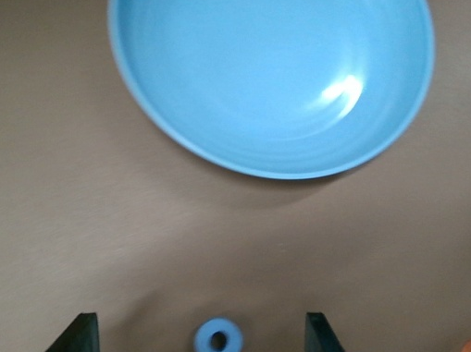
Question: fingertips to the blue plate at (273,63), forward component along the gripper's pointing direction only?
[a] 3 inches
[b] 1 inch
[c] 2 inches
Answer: [a] 3 inches

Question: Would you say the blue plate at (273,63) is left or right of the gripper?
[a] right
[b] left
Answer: [a] right

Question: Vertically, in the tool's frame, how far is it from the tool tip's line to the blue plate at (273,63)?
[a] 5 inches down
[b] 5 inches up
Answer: [b] 5 inches up

